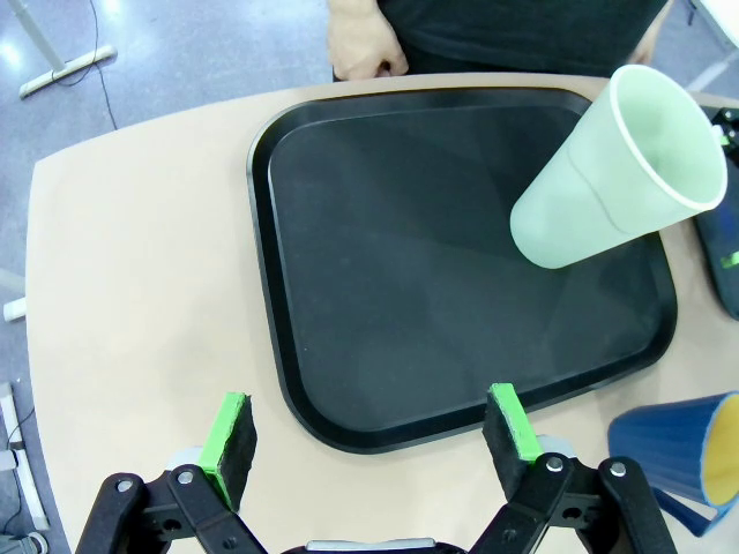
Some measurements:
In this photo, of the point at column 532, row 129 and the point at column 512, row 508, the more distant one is the point at column 532, row 129.
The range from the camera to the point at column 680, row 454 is 19.8 centimetres.
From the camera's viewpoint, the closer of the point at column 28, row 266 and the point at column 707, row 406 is the point at column 707, row 406.
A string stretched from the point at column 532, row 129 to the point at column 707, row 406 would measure 27.0 centimetres.
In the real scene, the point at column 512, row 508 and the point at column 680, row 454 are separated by 21.1 centimetres, point to point.
